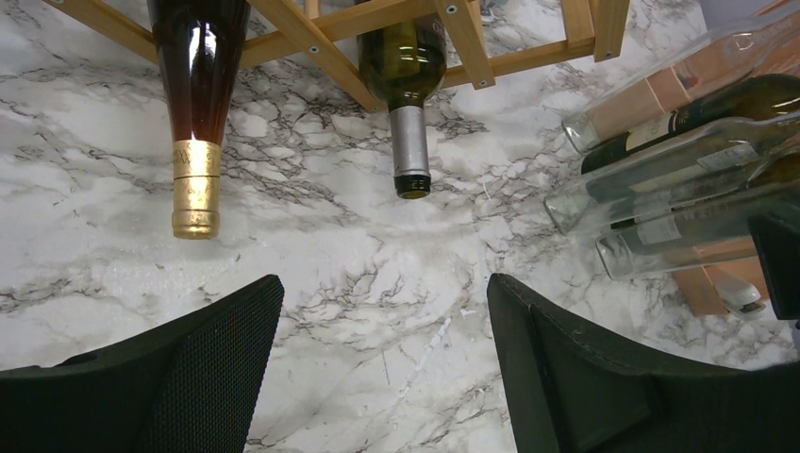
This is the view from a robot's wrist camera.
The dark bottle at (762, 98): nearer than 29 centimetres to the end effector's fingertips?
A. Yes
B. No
B.
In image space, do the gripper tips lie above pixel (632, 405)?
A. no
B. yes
B.
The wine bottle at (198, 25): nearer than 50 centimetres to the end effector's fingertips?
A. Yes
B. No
A.
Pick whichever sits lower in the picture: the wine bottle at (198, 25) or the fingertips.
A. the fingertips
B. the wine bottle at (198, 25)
A.
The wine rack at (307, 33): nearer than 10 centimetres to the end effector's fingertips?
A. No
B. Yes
A.
